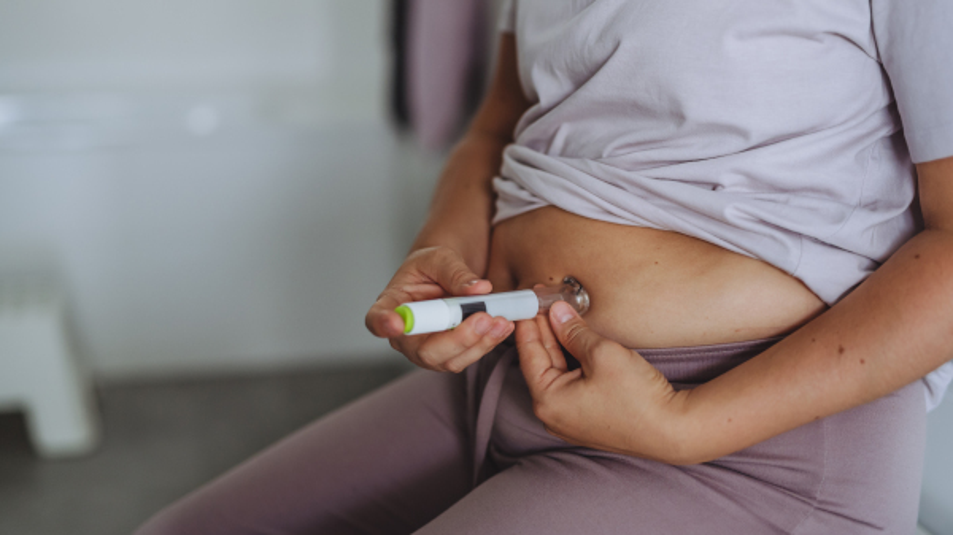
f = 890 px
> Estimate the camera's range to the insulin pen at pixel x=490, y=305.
28.1 in.
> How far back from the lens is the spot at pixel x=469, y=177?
39.1 in.
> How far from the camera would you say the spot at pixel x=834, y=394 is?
26.5 in.
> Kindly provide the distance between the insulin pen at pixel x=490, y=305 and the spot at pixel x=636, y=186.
6.8 in.
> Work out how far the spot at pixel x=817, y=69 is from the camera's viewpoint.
27.8 in.
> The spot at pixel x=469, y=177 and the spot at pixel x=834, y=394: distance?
18.5 in.
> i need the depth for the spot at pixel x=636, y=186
30.3 in.
